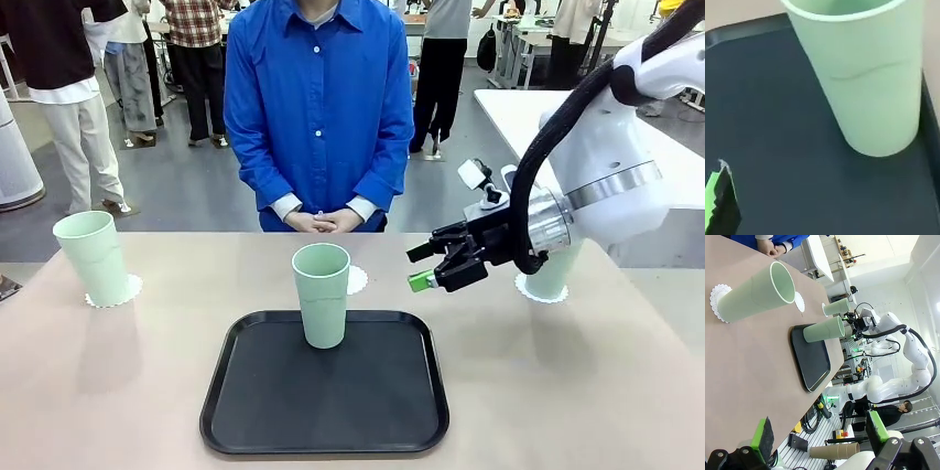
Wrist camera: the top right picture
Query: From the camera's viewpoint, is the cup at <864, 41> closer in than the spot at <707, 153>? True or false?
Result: true
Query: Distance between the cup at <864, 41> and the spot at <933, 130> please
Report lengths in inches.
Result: Roughly 5.3 in in a straight line.
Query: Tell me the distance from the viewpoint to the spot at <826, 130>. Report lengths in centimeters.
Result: It's about 35.2 cm away.
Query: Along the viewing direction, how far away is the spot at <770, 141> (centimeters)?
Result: I'd estimate 35.7 cm.
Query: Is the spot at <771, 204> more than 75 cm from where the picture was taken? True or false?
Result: false
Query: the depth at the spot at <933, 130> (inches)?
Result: Around 12.3 in.
